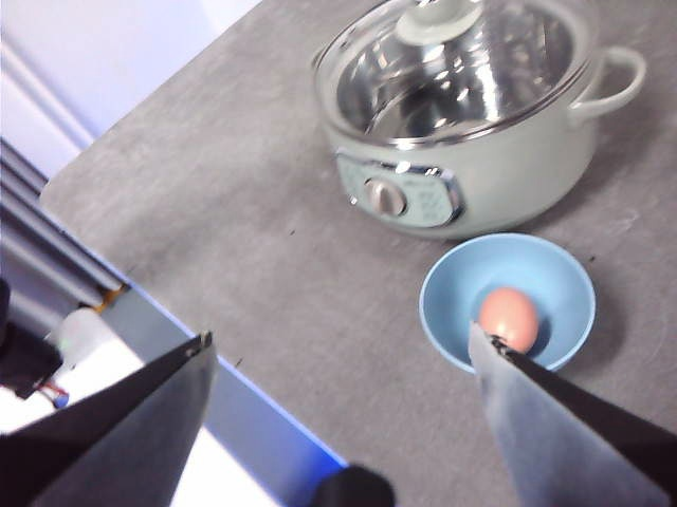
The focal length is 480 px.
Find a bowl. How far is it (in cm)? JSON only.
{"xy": [443, 306], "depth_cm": 38.7}
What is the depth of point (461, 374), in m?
0.380
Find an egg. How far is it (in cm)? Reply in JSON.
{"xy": [509, 313], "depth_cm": 35.7}
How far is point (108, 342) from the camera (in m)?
0.518
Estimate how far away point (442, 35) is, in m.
0.399
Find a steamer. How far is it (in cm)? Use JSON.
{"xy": [476, 189], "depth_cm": 37.8}
